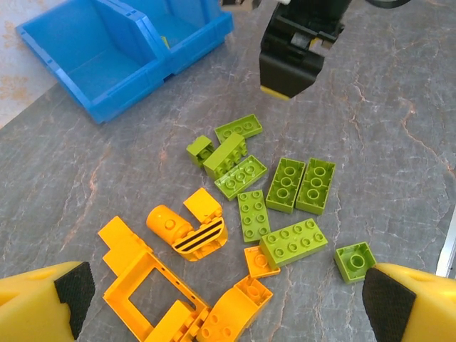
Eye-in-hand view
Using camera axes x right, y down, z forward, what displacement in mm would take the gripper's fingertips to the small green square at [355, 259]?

(132, 55, 190)

